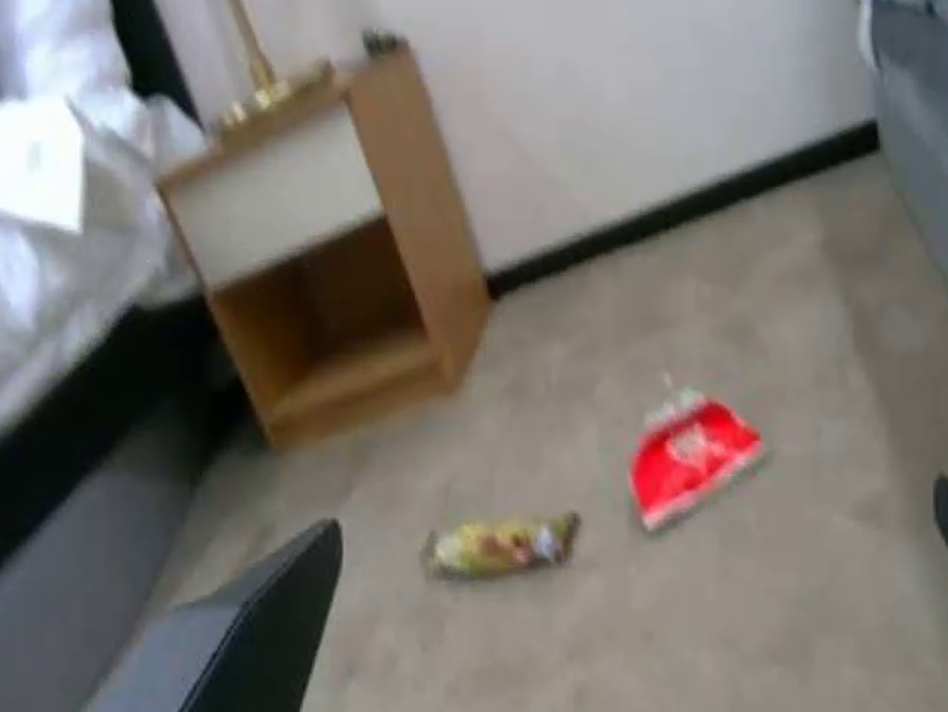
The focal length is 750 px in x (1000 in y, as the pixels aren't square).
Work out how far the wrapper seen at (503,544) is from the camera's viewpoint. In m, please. Estimated at 0.924 m.
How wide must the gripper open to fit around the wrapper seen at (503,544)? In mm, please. Approximately 65 mm.
